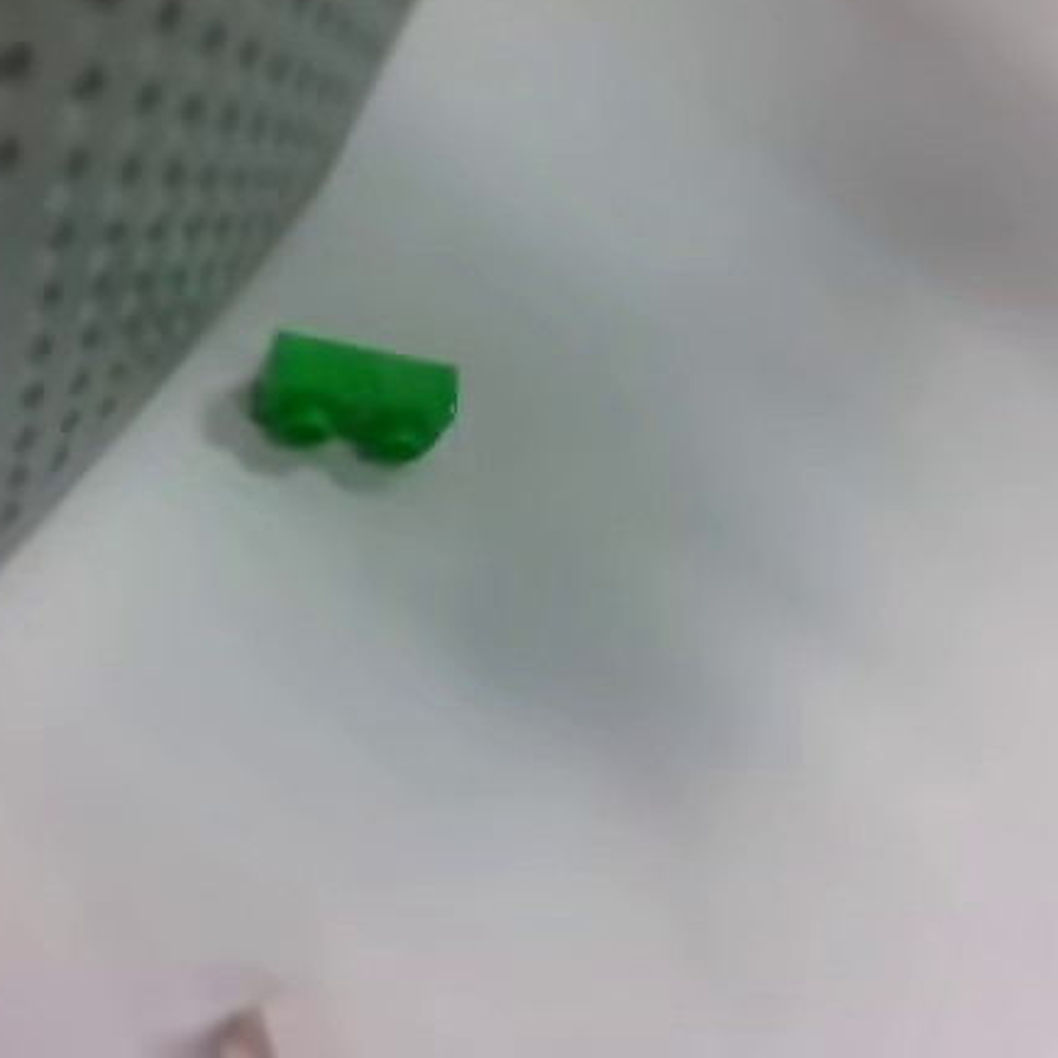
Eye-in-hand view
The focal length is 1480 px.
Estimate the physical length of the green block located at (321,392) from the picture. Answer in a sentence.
The maximum extent of the green block located at (321,392) is roughly 3.2 cm.
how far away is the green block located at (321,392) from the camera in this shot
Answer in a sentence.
From the viewpoint of this photo, the green block located at (321,392) is 23.8 cm away.
